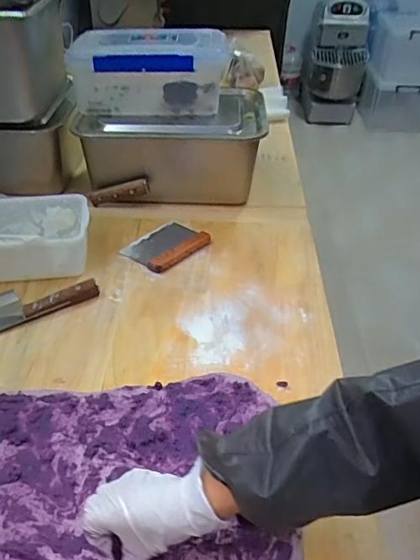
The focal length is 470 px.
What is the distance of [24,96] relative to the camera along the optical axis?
942mm

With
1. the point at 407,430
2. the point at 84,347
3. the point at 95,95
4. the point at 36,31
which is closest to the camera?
the point at 407,430

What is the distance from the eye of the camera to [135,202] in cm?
101.4

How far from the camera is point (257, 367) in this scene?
2.209 feet

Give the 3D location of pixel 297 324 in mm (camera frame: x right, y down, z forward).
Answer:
(140, 73, 761)

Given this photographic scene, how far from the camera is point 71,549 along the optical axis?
1.485 feet

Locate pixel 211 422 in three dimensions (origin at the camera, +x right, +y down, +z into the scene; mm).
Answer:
(2, 182, 581)

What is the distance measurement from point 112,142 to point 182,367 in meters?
0.516

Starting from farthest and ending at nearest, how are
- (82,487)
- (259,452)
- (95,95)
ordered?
(95,95) > (82,487) > (259,452)

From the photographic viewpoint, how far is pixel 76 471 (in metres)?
0.519

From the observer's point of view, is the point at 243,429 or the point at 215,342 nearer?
the point at 243,429

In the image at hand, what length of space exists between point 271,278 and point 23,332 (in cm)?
42.6

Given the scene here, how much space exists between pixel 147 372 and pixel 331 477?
0.351 meters

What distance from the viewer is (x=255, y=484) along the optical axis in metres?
0.364

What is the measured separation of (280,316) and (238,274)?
0.393 ft

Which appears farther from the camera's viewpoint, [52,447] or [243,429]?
[52,447]

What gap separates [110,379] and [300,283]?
1.232ft

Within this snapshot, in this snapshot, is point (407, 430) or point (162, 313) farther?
point (162, 313)

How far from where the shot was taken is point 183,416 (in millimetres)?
586

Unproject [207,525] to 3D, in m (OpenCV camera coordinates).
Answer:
(-0.002, 0.219, 0.397)

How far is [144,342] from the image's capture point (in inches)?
28.13

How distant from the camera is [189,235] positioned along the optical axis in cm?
93.8

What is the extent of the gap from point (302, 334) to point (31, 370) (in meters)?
0.412
